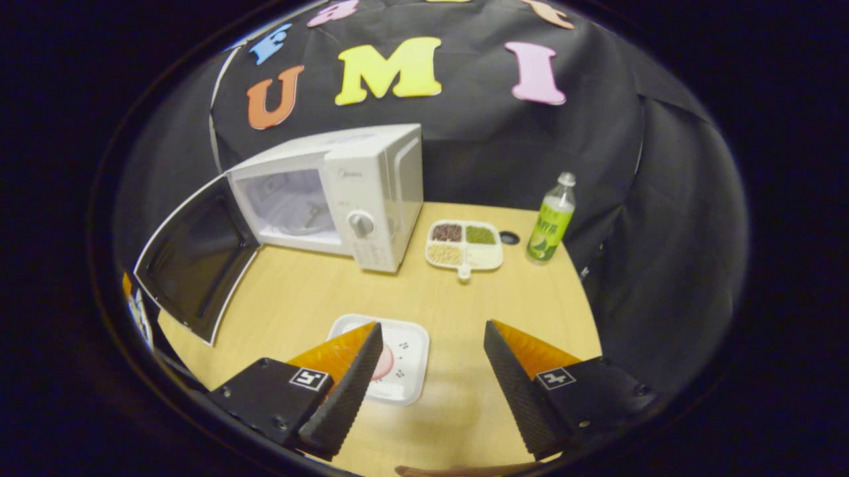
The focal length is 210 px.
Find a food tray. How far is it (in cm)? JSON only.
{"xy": [467, 256], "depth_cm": 42.4}
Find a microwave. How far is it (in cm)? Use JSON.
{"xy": [326, 194], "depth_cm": 30.4}
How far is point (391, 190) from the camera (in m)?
0.308
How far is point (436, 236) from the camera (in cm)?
47.5
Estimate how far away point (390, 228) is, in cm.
32.5
